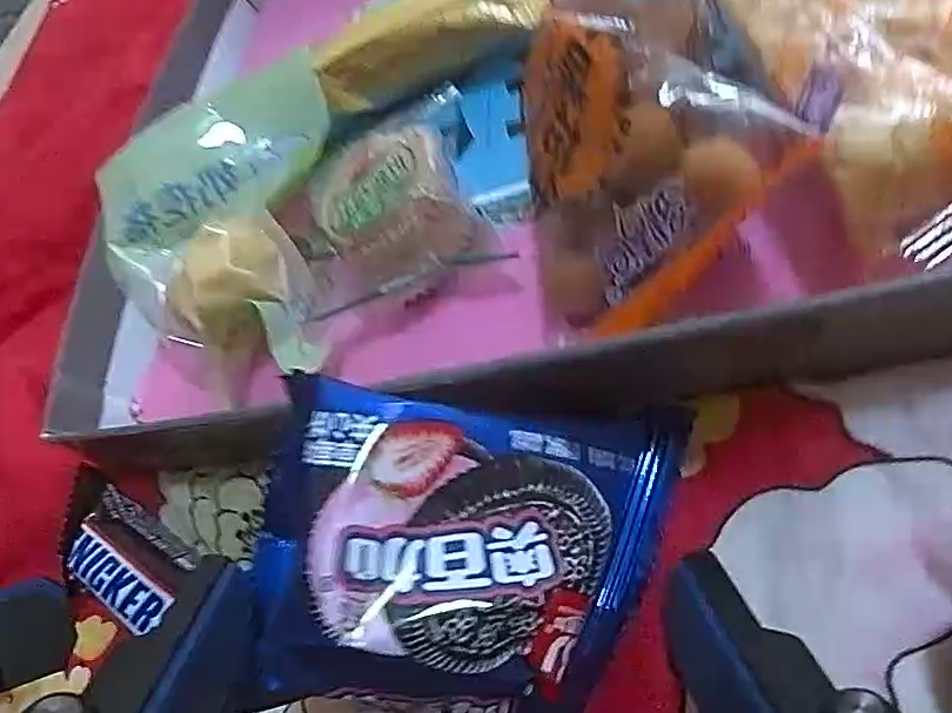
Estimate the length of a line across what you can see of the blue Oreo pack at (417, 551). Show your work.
Physical span ≈ 6.4 cm
Opposite edges: (263, 522), (637, 594)
Apparent span = √((637 - 263)² + (594 - 522)²) = 381 px
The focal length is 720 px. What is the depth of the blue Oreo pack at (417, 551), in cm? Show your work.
Depth = focal length · physical span / apparent span = 720 · 6.4 / 381 = 12.1 cm
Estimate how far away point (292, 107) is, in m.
0.184
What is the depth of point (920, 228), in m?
0.100
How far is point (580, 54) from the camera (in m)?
0.121
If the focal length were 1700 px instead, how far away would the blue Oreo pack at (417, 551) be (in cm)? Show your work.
Depth = focal length · physical span / apparent span = 1700 · 6.4 / 381 = 28.6 cm
